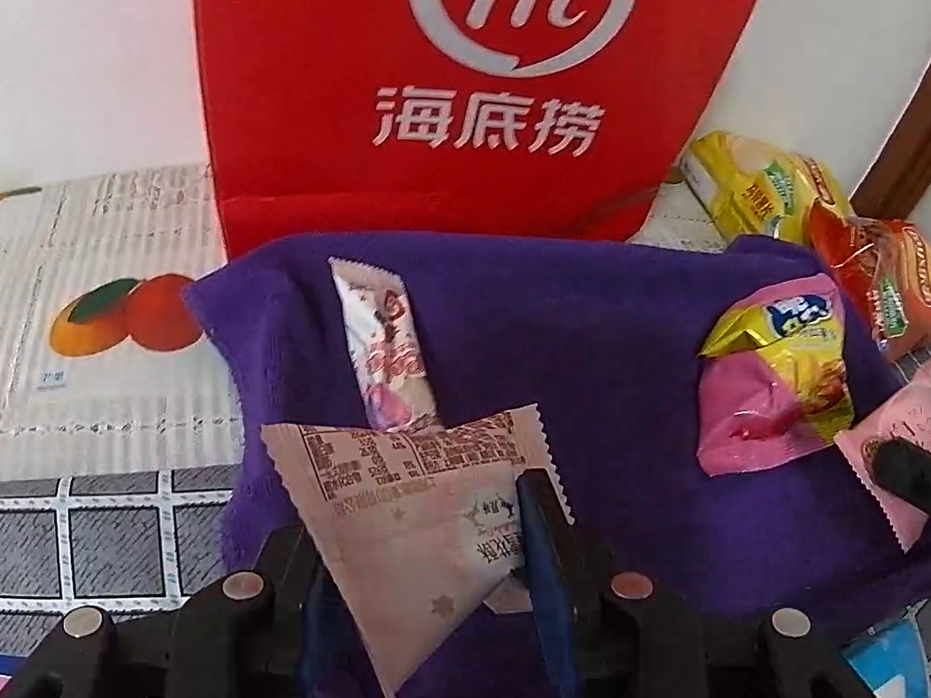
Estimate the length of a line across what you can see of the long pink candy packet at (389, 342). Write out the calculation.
True size ≈ 2.8 cm
Edges: (348, 353), (417, 336)
Size in pixels = √((417 - 348)² + (353 - 336)²) = 71 px
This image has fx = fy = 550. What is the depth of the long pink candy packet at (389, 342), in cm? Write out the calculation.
Depth = focal length × true size / size in pixels = 550 × 2.8 / 71 = 21.7 cm
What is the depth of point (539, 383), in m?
0.23
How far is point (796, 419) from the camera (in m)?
0.22
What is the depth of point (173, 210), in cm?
27.6
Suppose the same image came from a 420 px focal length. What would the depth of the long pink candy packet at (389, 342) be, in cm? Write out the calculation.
Depth = focal length × true size / size in pixels = 420 × 2.8 / 71 = 16.6 cm
